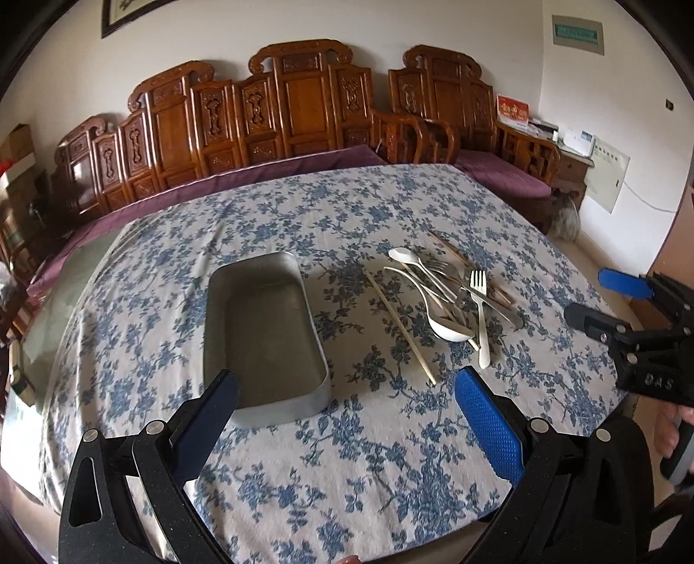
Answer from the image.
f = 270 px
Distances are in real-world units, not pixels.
d(the spot at pixel (293, 265), the spot at pixel (202, 115)): 124.5 cm
the spot at pixel (122, 244) camera range: 51.9 cm
nearer to lens (the spot at pixel (374, 257) / the spot at pixel (233, 120)): The spot at pixel (374, 257)
lens-to-spot at pixel (293, 265) distance: 35.3 cm
camera depth of the spot at pixel (247, 239): 47.7 cm
the spot at pixel (202, 115) depth from viewpoint: 96.8 cm
